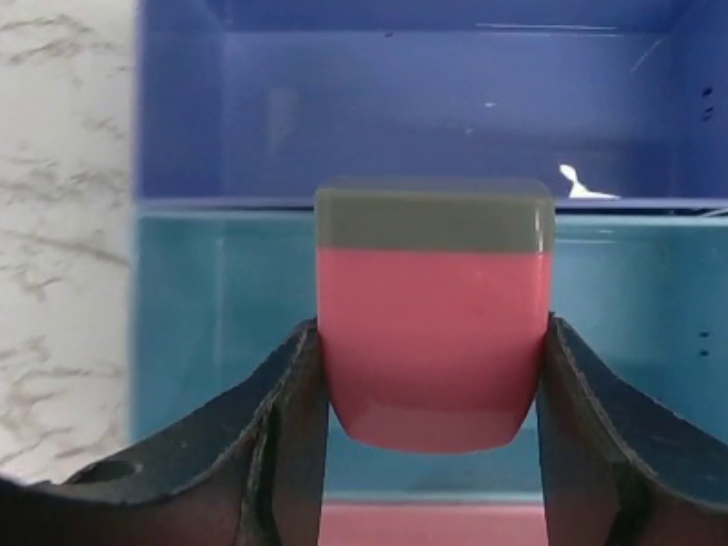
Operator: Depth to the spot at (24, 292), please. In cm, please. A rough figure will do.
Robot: approximately 27 centimetres
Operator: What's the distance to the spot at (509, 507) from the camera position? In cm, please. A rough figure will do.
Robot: approximately 18 centimetres
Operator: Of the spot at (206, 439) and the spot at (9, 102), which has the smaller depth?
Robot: the spot at (206, 439)
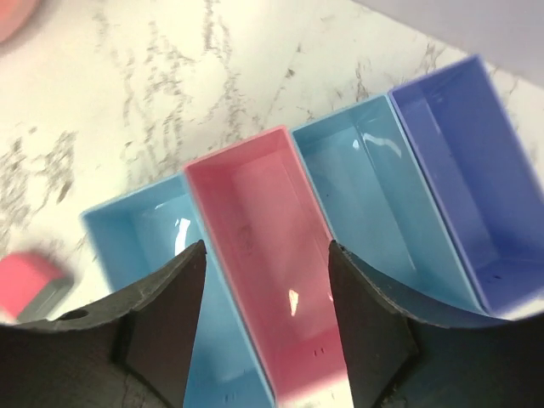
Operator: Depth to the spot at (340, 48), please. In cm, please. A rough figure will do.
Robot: approximately 30 centimetres
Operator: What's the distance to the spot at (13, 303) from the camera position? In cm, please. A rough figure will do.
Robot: approximately 26 centimetres
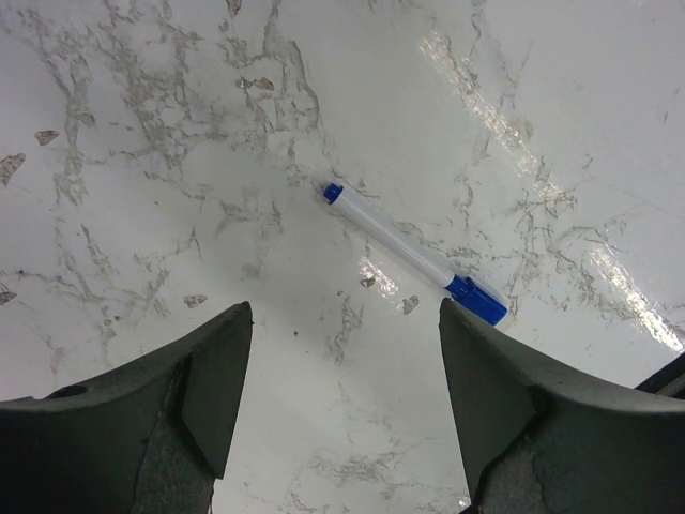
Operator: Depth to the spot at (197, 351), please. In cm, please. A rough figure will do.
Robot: approximately 10 centimetres
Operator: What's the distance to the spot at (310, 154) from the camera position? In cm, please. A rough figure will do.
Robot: approximately 18 centimetres
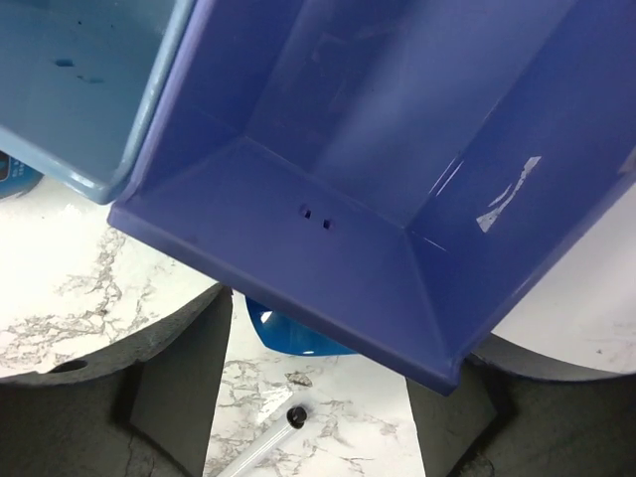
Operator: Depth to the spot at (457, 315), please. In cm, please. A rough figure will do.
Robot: approximately 9 centimetres
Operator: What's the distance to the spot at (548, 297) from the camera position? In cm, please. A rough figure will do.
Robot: approximately 15 centimetres
